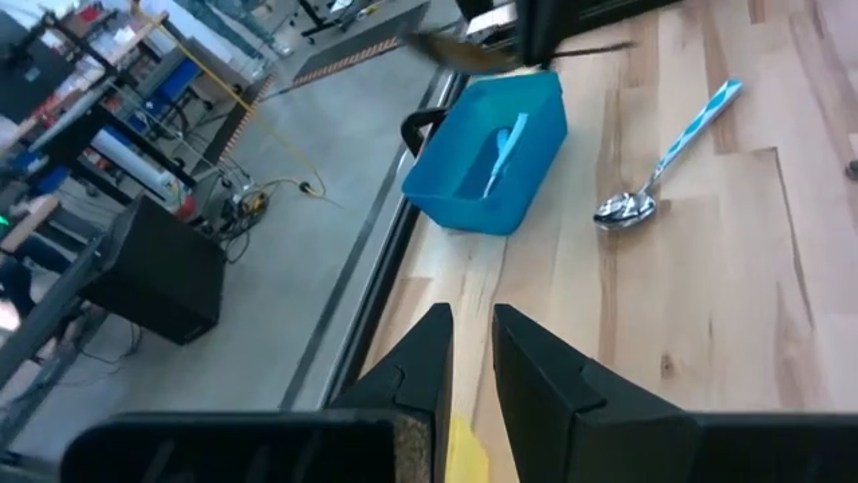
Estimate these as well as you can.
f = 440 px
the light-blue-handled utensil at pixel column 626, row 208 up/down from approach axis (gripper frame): down 1.7in
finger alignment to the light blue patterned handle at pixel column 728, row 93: right 10.5in / up 2.0in
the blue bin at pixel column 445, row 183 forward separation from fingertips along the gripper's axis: 16.4in
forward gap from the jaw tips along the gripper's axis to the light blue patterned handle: 13.1in
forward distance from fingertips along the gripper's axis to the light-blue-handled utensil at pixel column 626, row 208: 10.7in
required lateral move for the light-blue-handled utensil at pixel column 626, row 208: right
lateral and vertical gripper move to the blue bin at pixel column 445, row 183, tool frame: right 0.1in / down 2.0in
